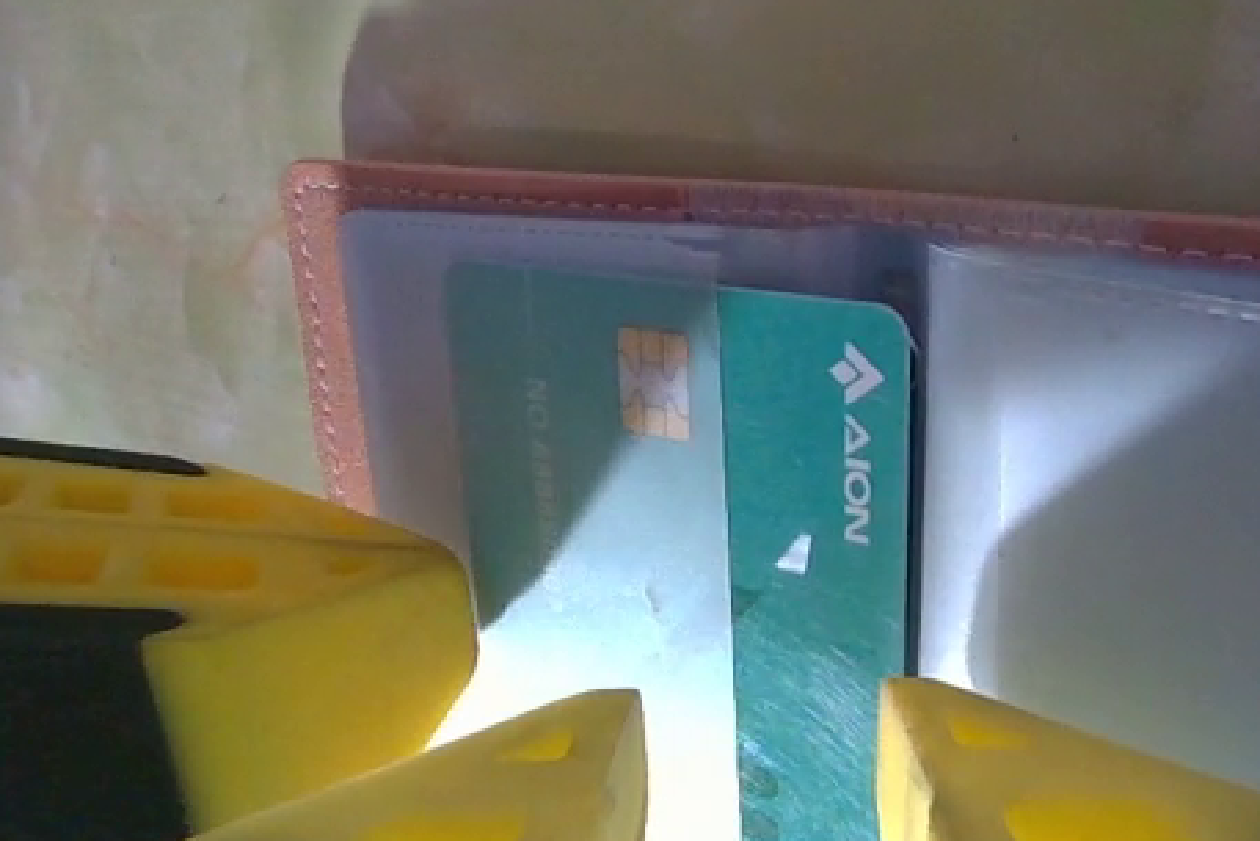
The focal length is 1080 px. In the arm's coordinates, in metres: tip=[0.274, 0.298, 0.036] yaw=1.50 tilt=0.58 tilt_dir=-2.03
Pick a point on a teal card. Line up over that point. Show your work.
Teal card: at (817, 536)
Spot straight below the gripper: (841, 653)
Gap right in the picture: about -0.003 m
Gap up in the picture: about 0.012 m
Picture right, in the arm's axes = (cos(yaw), sin(yaw)) = (cos(1.50), sin(1.50)) = (0.071, 0.997)
Picture up, in the arm's axes = (-sin(yaw), cos(yaw)) = (-0.997, 0.071)
Move = gap right * picture right + gap up * picture up = -0.003 * (0.071, 0.997) + 0.012 * (-0.997, 0.071) = (-0.012, -0.002) m
New position = tip + move = (0.274, 0.298) + (-0.012, -0.002) = (0.262, 0.296) m
Distance to move = sqrt((-0.012)^2 + (-0.002)^2) = 0.012 m
Already lined up (within 0.02 m)? 0.012 < 0.02, so yes
